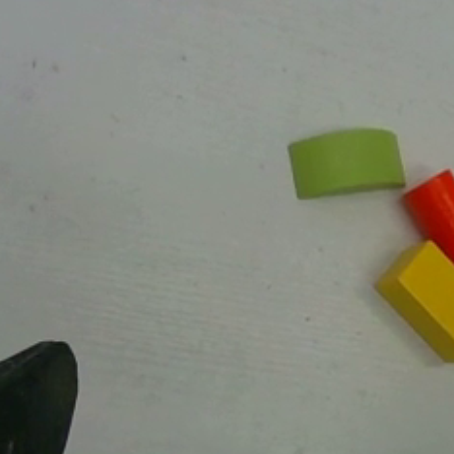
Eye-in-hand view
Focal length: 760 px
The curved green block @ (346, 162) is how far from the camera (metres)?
0.326 metres
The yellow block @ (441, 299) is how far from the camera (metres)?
0.321 metres
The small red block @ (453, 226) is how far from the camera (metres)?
0.333 metres
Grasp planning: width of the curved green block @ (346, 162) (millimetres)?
27 millimetres
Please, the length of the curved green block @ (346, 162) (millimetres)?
49 millimetres
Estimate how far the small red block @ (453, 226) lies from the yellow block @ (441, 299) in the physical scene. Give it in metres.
0.035 metres
